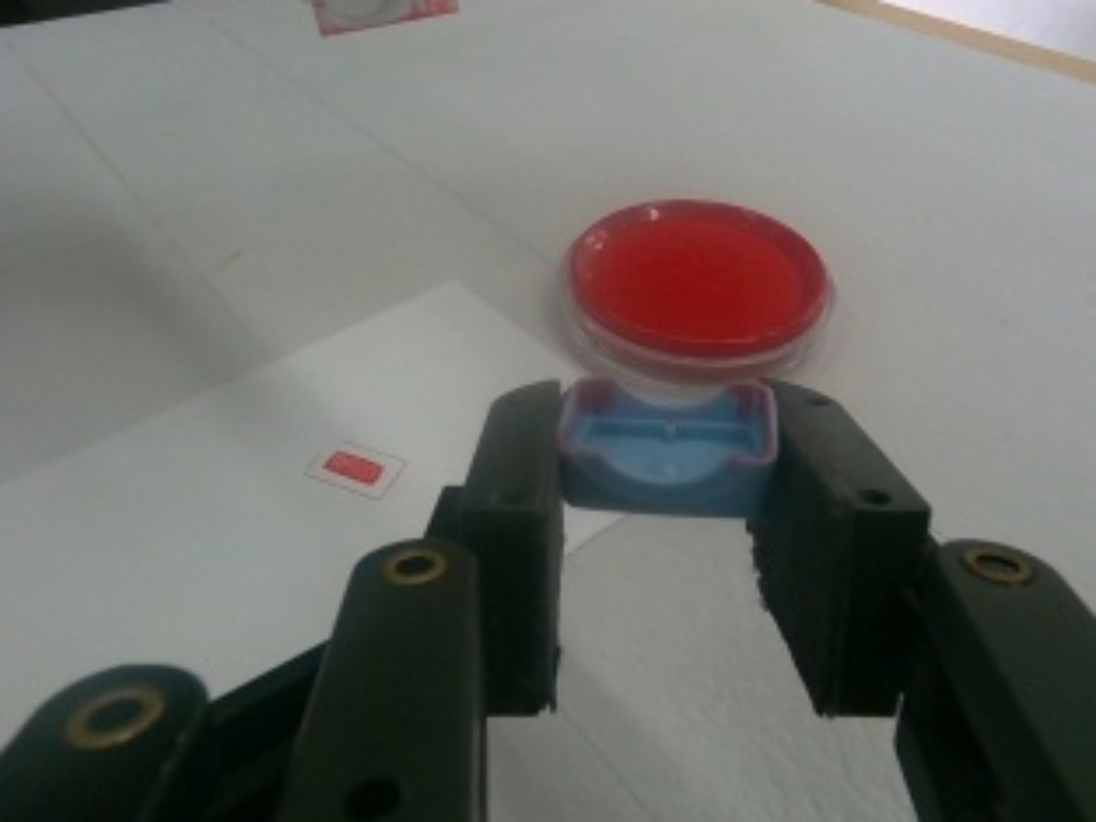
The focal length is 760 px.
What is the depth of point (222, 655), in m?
0.15
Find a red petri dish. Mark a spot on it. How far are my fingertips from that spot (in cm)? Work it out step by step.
Where the fingertips would meet: pixel (650, 445), depth ≈ 11.2 cm
Red petri dish: pixel (698, 281), depth ≈ 22.2 cm
Forward = object depth - fingertip depth = 22.2 - 11.2 = 11.0 cm
Right of the fingertips ≈ 2.3 cm
Down from the fingertips ≈ -4.1 cm
Total distance = sqrt(forward^2 + right^2 + down^2) = sqrt(11.0^2 + 2.3^2 + (-4.1)^2) = 12.0 cm
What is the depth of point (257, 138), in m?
0.32
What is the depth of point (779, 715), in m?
0.14
